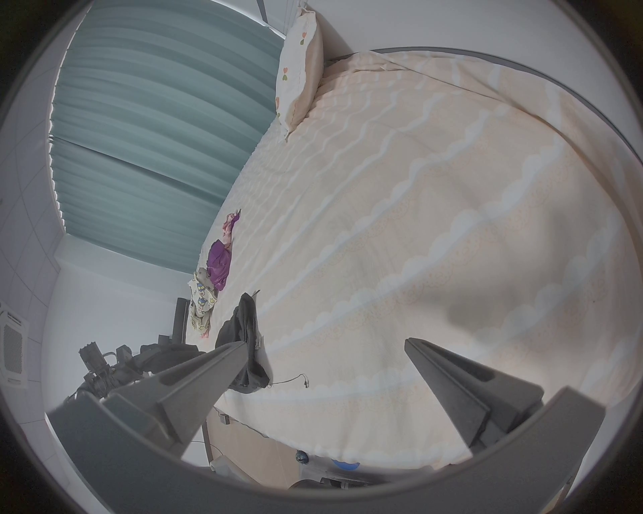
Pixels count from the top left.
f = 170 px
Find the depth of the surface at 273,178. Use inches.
approximately 18.5 inches
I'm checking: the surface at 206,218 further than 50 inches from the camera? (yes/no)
yes
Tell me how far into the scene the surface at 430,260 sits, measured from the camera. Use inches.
approximately 5.0 inches
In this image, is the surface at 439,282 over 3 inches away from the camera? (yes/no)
yes
